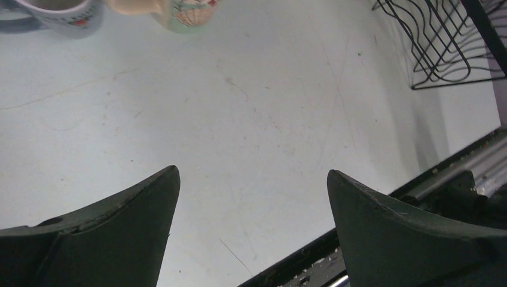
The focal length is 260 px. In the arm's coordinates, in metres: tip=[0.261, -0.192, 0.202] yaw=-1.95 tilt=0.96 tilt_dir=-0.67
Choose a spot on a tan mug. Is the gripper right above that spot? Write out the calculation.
Tan mug: pixel (182, 15)
Where the gripper would land: (196, 162)
Gap right in the picture ≈ -0.025 m
Gap up in the picture ≈ 0.155 m
Picture right, in the arm's axes = (cos(yaw), sin(yaw)) = (cos(-1.95), sin(-1.95)) = (-0.370, -0.929)
Picture up, in the arm's axes = (-sin(yaw), cos(yaw)) = (0.929, -0.370)
Move = gap right × picture right + gap up × picture up = -0.025 × (-0.370, -0.929) + 0.155 × (0.929, -0.370) = (0.153, -0.034) m
Target = tip + move = (0.261, -0.192) + (0.153, -0.034) = (0.414, -0.226) m
Distance to move = √(0.153² + (-0.034)²) = 0.157 m
Lined up (within 0.02 m)? 0.157 ≥ 0.02, so no
